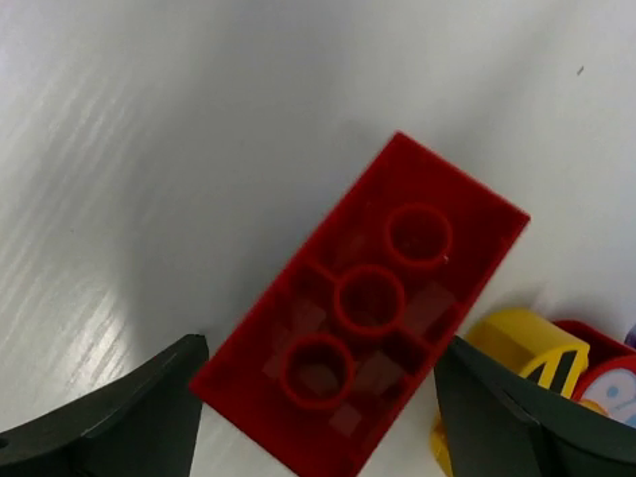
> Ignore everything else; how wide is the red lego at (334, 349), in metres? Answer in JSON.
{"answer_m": 0.033}
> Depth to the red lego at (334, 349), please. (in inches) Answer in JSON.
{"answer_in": 3.8}
